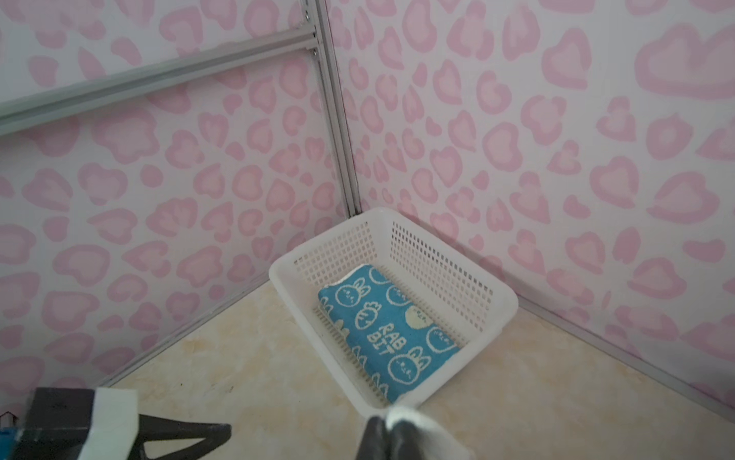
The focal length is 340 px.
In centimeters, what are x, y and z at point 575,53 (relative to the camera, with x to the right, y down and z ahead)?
(24.7, -19.5, 39.7)

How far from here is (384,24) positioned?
59.6 centimetres

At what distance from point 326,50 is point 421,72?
23.9 centimetres

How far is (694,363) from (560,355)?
6.52 inches

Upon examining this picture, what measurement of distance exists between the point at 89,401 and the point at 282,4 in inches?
26.61

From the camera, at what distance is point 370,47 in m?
0.642

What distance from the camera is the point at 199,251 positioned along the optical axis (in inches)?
28.15

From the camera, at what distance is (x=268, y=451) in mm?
469

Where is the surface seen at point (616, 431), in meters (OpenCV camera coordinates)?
(0.316, 0.239, 0.411)

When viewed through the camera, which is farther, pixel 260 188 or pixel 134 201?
pixel 260 188

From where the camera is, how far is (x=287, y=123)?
0.743m

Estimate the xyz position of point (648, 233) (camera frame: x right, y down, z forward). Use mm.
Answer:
(357, 4, 416)

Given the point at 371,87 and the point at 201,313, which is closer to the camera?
the point at 371,87

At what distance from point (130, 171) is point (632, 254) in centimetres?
77.3

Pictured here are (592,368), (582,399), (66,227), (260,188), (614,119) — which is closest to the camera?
(614,119)

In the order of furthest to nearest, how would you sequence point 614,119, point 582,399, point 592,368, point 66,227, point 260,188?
point 260,188 → point 66,227 → point 592,368 → point 582,399 → point 614,119

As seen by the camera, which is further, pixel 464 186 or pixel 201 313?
pixel 201 313

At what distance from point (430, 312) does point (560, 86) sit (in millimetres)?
377

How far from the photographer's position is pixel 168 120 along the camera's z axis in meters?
0.607

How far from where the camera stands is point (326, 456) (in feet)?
1.481

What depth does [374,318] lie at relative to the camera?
58.6 centimetres

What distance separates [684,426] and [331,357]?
451 millimetres

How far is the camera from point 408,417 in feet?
0.310
